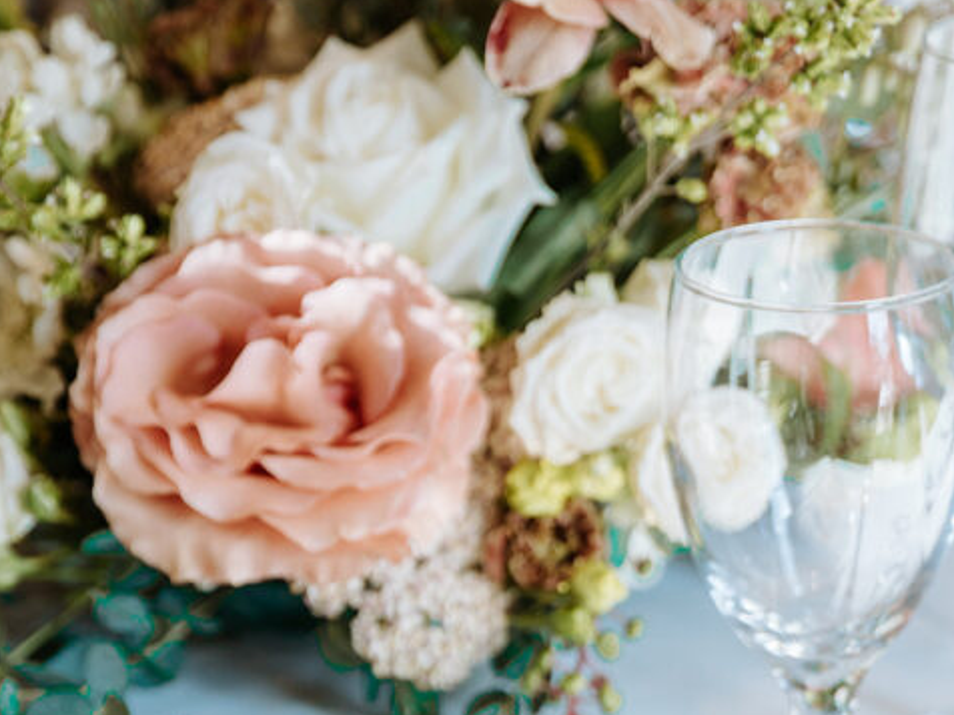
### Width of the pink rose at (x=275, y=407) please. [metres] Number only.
0.106

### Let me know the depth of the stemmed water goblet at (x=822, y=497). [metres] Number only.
0.795

